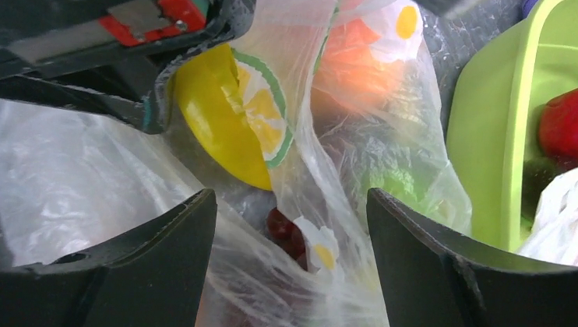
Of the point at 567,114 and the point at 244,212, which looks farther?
the point at 567,114

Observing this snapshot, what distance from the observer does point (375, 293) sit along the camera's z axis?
0.150m

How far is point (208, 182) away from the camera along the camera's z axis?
20.2 centimetres

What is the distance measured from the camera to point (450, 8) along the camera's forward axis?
0.205 ft

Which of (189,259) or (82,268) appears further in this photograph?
(189,259)

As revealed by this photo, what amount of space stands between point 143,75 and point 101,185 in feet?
0.296

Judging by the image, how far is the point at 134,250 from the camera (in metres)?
0.081

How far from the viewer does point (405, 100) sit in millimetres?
147

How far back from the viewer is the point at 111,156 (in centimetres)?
18.2

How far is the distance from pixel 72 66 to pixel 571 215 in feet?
0.694

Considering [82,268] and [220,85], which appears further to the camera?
[220,85]

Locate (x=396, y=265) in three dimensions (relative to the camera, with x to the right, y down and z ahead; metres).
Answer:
(0.034, 0.032, 0.106)

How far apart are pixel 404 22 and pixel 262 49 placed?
0.174ft

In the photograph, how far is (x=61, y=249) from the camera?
176 mm

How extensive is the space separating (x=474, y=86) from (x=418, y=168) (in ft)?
0.413

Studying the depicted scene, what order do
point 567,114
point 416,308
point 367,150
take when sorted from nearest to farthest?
point 416,308, point 367,150, point 567,114

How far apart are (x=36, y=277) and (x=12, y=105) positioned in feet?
0.554

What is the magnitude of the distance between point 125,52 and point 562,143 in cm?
33.6

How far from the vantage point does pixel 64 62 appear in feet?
0.240

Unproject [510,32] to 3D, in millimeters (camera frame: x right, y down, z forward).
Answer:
(152, -90, 223)

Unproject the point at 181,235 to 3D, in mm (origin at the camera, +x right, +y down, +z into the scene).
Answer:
(-32, 22, 103)

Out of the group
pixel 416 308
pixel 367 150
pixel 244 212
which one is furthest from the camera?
pixel 244 212

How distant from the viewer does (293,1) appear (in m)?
0.108
